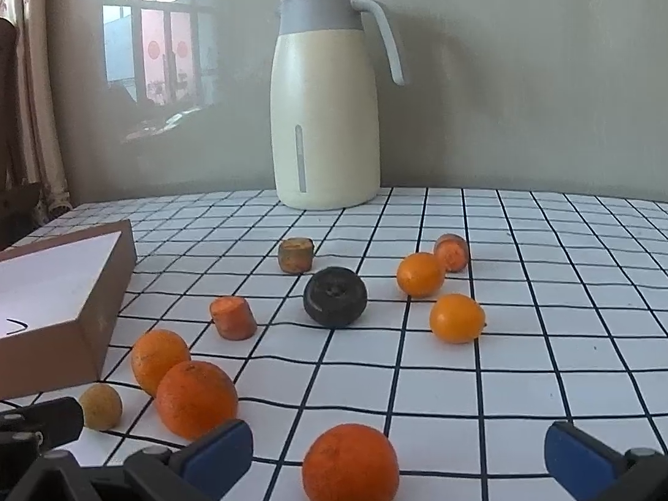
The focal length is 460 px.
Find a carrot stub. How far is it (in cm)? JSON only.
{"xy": [232, 316], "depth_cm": 28.2}
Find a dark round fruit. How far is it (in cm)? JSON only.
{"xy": [335, 297], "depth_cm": 29.7}
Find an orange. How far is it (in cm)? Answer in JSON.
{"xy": [195, 397], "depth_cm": 19.7}
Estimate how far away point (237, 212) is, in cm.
53.3
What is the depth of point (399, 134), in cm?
59.9
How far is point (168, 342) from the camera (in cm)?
22.8
